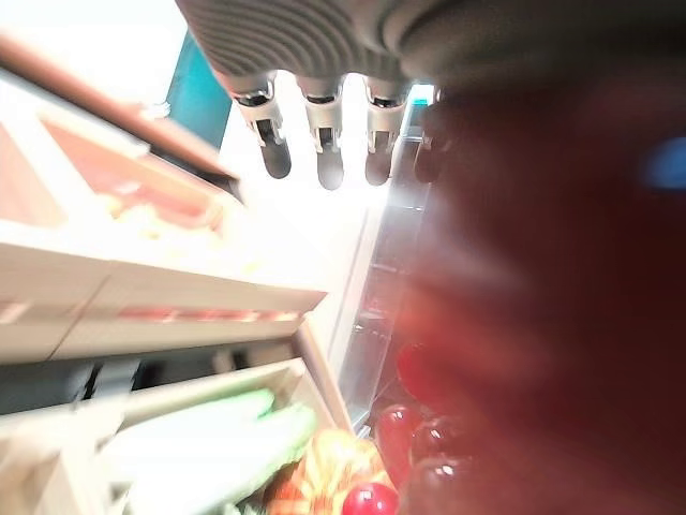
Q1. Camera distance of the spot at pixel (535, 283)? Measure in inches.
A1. It's roughly 2.4 in from the lens.

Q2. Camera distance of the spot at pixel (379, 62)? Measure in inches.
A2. It's roughly 3.3 in from the lens.

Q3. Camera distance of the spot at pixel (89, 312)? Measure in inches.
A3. It's roughly 13.5 in from the lens.

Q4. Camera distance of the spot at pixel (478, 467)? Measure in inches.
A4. It's roughly 3.4 in from the lens.

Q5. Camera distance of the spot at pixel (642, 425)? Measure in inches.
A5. It's roughly 2.8 in from the lens.

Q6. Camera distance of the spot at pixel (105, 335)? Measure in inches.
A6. It's roughly 14.9 in from the lens.

